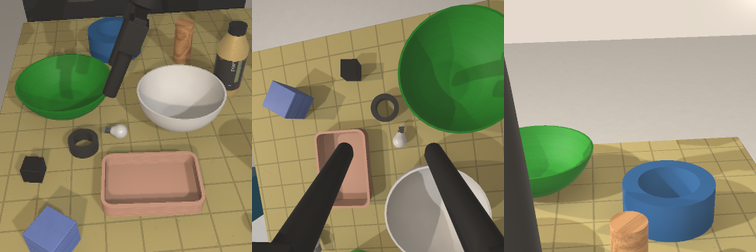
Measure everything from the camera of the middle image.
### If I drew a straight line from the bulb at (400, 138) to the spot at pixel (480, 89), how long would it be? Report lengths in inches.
6.0 inches

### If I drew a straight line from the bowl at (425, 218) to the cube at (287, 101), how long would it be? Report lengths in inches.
12.1 inches

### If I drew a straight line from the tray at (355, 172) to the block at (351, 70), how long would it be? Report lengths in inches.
7.2 inches

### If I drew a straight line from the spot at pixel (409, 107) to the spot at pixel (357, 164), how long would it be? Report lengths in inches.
5.8 inches

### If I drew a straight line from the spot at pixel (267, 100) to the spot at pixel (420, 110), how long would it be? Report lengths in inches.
9.8 inches

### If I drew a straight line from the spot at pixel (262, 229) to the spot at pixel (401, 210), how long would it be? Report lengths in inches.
72.2 inches

